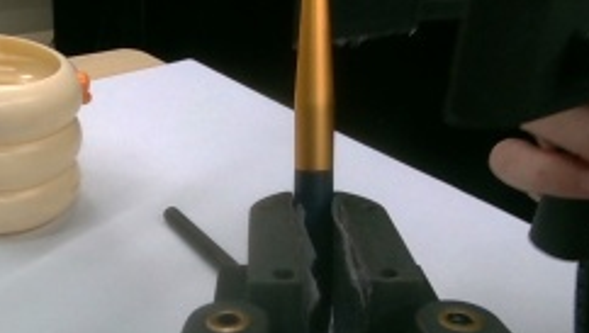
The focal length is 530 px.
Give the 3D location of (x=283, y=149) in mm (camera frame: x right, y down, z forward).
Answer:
(-11, -16, 512)

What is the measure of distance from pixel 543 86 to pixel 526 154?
0.11 meters

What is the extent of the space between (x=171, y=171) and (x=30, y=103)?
0.16 metres

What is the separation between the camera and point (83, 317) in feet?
0.92

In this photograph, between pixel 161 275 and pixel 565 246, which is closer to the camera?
pixel 565 246

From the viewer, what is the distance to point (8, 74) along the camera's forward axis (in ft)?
1.10

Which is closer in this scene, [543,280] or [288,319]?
[288,319]

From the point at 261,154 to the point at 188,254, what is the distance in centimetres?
16.7

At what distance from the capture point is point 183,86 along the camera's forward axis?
589mm

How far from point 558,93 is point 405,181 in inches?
16.44

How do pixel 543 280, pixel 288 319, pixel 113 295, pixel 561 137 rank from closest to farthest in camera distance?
pixel 288 319 < pixel 561 137 < pixel 113 295 < pixel 543 280

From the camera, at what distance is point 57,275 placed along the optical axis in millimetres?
302

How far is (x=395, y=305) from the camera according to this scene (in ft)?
0.23

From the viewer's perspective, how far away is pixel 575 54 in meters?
0.10

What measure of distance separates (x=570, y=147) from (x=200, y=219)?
10.37 inches

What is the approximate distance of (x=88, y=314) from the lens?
284mm

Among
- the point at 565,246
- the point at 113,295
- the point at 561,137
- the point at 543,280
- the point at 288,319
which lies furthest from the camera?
the point at 543,280

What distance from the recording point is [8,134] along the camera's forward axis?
0.932 ft

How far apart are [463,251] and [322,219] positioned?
1.226 feet

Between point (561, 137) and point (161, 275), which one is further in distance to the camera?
point (161, 275)

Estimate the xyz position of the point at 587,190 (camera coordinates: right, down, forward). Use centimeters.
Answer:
(10.0, 0.9, 18.6)

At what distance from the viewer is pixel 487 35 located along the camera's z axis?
96 millimetres

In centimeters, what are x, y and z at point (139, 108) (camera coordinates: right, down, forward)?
(-15.3, -5.7, 51.7)
